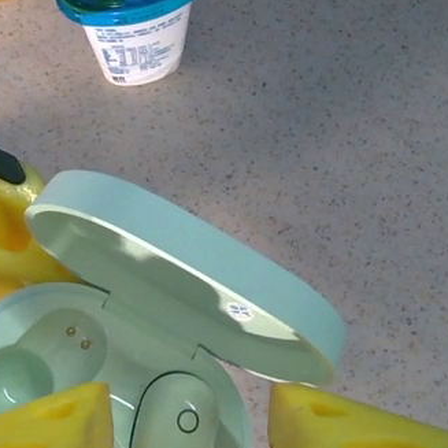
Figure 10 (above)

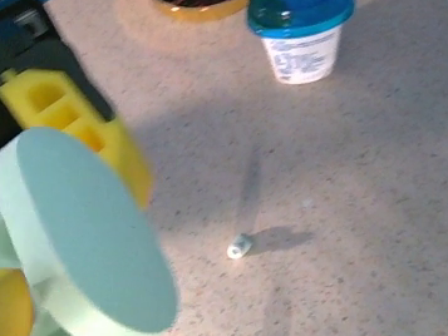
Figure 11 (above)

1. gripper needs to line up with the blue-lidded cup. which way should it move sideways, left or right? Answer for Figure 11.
right
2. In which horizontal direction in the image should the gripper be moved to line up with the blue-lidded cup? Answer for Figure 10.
left
